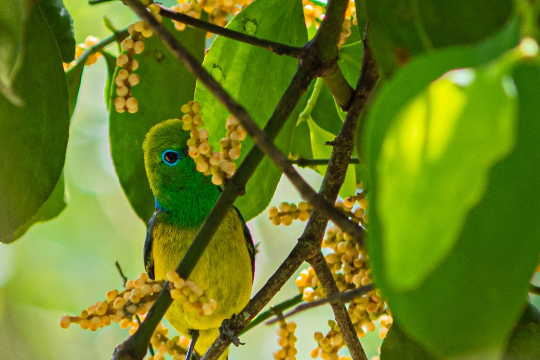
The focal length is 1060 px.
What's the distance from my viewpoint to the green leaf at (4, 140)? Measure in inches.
Depth: 15.4 inches.
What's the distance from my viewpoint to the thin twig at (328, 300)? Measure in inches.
Depth: 12.9 inches.
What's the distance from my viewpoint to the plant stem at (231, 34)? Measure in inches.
Depth: 15.6 inches.
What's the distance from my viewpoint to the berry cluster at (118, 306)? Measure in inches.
Depth: 15.6 inches.
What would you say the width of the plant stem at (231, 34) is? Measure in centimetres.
0.3 centimetres wide.
